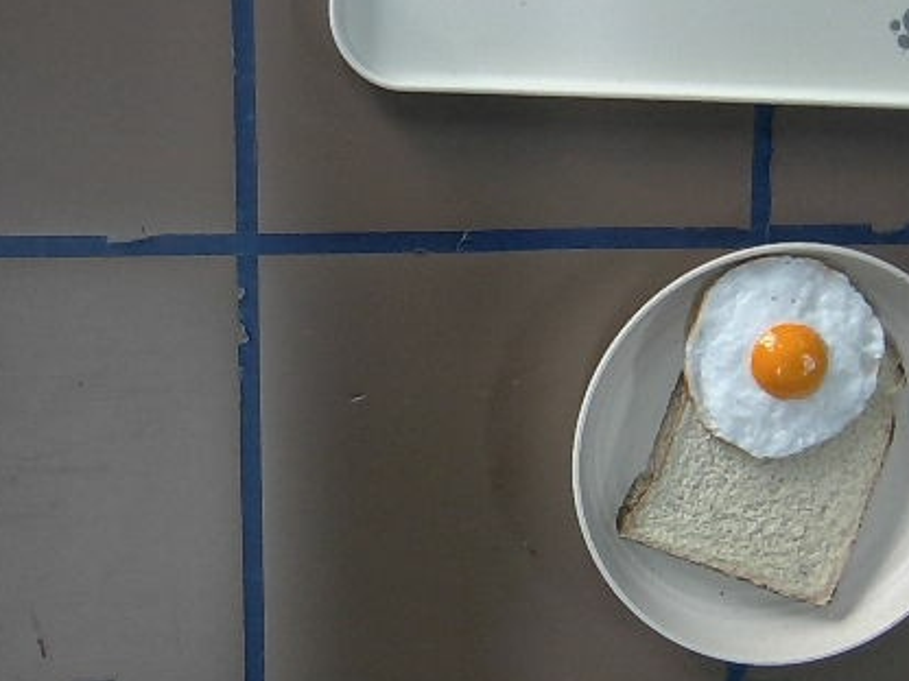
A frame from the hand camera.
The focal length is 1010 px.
Does the orange yolk at column 787, row 356 surpass 5 centimetres in width? Answer yes or no. -> No.
